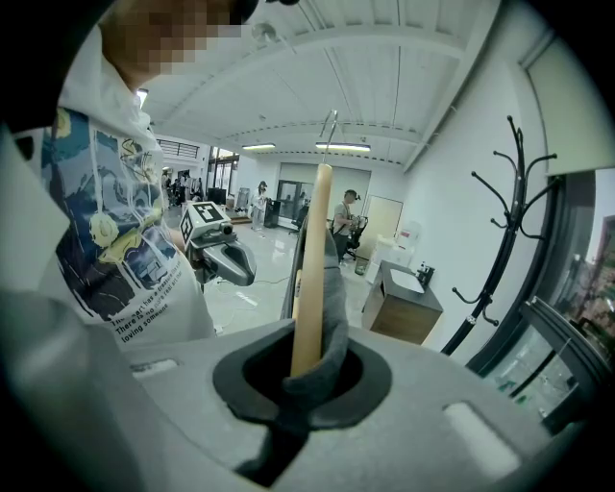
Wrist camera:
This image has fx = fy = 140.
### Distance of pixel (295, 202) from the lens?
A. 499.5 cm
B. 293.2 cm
A. 499.5 cm

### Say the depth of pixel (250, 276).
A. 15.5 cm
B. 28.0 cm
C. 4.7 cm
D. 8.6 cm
B. 28.0 cm

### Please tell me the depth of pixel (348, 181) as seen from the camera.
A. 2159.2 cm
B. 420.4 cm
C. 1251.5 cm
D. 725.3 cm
B. 420.4 cm

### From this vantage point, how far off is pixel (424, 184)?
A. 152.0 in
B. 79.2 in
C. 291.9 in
B. 79.2 in

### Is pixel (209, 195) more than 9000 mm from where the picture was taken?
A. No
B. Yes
A. No

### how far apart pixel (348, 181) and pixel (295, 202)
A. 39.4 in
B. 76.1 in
B. 76.1 in

